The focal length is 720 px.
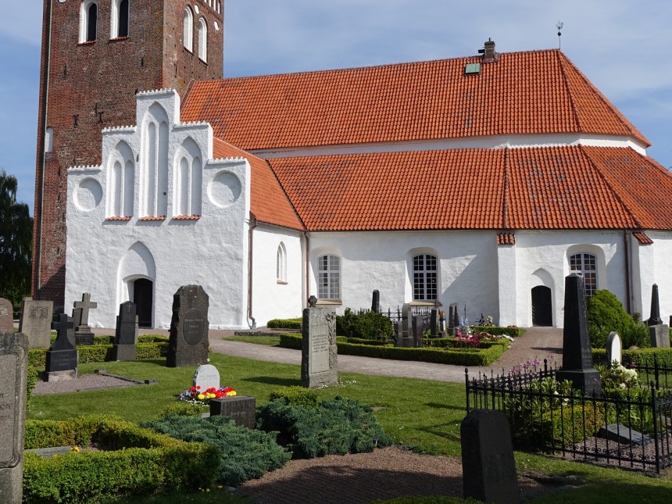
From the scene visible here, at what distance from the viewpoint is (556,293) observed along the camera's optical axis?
2484 centimetres

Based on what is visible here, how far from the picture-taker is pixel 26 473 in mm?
6343

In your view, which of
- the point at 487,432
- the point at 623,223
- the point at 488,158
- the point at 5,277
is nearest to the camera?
the point at 487,432

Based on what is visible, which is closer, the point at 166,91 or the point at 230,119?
the point at 166,91

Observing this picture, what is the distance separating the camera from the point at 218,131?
32151 mm

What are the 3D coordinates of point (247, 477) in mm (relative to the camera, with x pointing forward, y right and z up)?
(7522, -905, -2301)

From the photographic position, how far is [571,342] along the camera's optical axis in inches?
428

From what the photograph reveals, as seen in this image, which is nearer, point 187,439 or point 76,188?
point 187,439

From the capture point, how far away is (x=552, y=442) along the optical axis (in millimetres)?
9033

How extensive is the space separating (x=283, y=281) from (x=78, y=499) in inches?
792

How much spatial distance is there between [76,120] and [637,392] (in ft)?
89.0

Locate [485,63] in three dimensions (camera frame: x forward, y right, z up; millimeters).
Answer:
(32029, 6713, 8447)

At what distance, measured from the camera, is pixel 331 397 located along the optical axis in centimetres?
1172

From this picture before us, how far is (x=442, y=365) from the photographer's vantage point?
17.2 metres

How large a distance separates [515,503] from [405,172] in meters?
23.4

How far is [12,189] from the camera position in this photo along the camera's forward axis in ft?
144

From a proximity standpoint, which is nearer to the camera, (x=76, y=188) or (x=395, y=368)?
(x=395, y=368)

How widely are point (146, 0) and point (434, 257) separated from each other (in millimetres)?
16498

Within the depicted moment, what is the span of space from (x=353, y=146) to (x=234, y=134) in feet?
17.8

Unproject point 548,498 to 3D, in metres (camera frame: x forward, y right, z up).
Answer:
(7.06, 2.03, -2.35)

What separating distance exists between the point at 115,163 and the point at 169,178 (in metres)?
2.41

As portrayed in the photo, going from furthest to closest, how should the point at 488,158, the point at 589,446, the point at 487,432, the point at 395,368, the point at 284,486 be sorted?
1. the point at 488,158
2. the point at 395,368
3. the point at 589,446
4. the point at 284,486
5. the point at 487,432

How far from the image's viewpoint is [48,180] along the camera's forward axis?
31.2 meters
